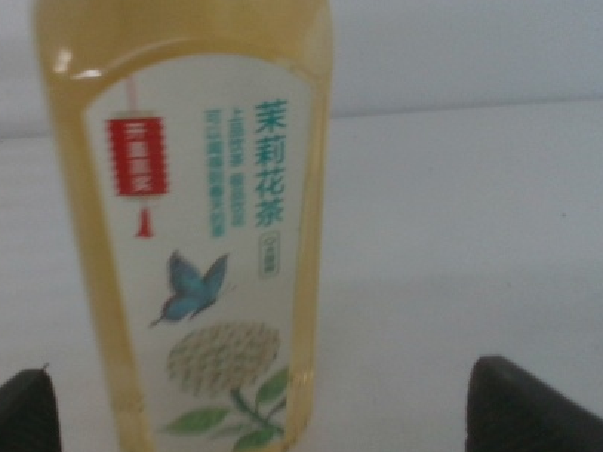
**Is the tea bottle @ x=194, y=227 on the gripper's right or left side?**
Left

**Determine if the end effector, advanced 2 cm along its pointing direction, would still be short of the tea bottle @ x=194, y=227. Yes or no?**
Yes

